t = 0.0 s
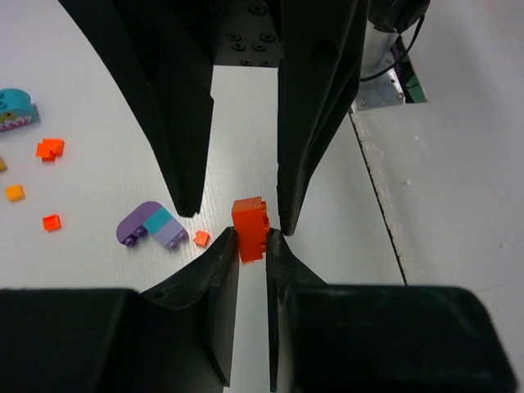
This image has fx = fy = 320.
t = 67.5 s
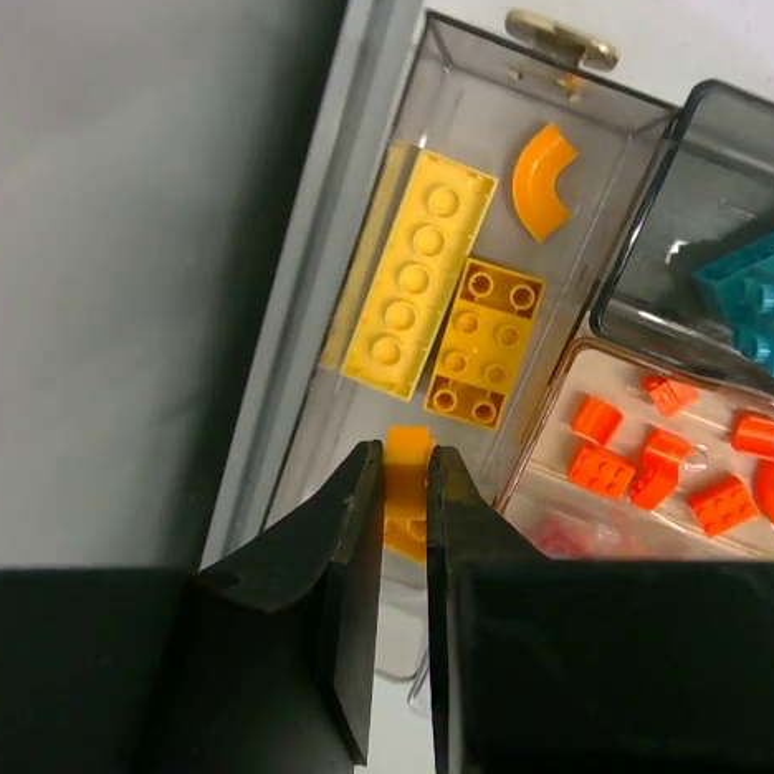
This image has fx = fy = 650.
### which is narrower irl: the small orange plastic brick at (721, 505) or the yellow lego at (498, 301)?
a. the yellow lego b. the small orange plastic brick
b.

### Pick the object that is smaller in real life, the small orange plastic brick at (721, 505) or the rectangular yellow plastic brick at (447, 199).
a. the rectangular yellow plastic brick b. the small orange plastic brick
b.

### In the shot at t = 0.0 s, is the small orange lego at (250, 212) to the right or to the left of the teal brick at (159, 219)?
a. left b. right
b.

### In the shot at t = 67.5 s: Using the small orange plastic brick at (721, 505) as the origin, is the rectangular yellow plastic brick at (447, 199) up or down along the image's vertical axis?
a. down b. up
b.

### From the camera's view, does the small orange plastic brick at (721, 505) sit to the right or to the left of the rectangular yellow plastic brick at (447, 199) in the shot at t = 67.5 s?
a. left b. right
b.

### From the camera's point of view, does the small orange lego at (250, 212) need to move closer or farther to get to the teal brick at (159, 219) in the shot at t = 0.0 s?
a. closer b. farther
b.

